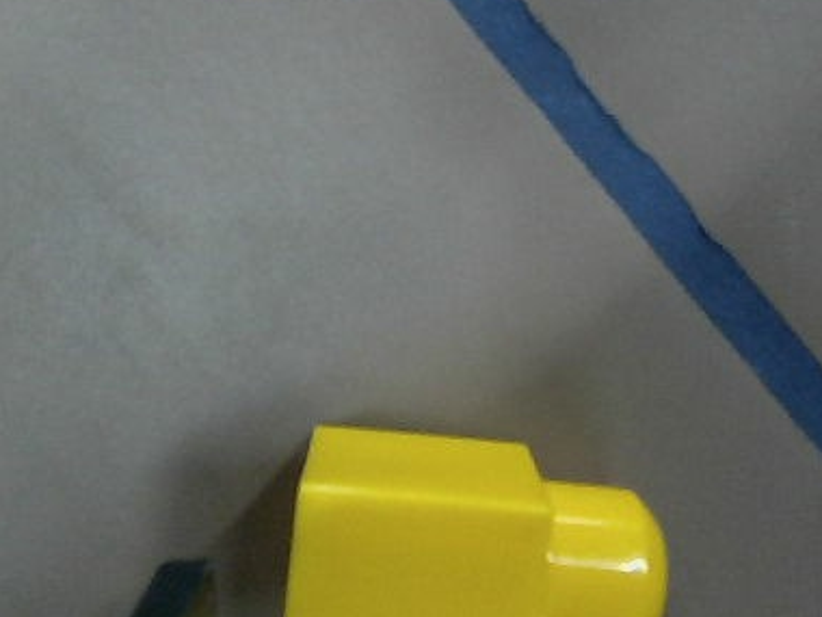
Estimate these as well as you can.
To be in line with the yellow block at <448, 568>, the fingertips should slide 13 mm to the left.
